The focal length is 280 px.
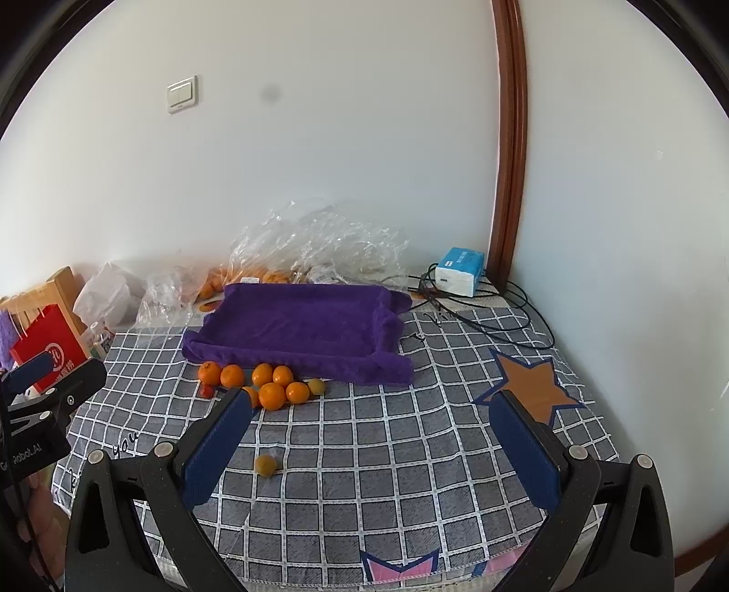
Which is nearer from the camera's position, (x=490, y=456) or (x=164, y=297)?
(x=490, y=456)

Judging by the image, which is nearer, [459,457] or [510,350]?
[459,457]

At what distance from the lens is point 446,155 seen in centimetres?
58.7

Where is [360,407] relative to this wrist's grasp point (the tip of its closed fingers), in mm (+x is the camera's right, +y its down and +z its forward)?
(-14, 96, 237)

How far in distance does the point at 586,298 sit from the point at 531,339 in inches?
5.47

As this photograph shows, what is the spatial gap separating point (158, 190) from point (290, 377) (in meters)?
0.63

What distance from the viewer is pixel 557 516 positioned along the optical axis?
1.60 inches

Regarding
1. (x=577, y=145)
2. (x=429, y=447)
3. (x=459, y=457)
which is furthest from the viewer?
(x=577, y=145)

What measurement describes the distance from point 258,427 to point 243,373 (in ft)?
0.31

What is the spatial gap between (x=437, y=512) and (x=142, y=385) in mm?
507

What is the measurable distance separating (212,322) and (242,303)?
0.09m

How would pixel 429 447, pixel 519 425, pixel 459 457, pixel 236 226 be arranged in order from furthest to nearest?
pixel 236 226, pixel 429 447, pixel 459 457, pixel 519 425

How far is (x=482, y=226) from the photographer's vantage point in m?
0.69

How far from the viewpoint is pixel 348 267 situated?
2.052 feet

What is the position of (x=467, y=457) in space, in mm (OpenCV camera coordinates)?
(115, 174, 285)

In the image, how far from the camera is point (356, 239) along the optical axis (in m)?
0.61

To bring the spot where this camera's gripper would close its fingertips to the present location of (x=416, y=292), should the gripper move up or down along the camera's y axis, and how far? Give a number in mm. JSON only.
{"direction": "up", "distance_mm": 75}

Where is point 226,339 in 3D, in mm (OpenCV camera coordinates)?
(-269, 54, 476)

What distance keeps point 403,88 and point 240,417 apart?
68.6cm

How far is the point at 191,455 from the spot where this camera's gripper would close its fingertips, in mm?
86

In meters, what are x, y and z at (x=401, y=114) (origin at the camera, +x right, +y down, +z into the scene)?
(0.073, -0.447, 0.528)

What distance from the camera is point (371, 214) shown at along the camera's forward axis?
657 mm

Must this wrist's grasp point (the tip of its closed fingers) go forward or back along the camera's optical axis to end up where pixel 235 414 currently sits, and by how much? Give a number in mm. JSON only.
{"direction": "back", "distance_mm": 36}

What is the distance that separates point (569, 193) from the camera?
41.6cm

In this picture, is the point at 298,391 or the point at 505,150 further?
the point at 505,150

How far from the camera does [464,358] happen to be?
43.5cm

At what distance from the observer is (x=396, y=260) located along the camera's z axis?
63.7 cm
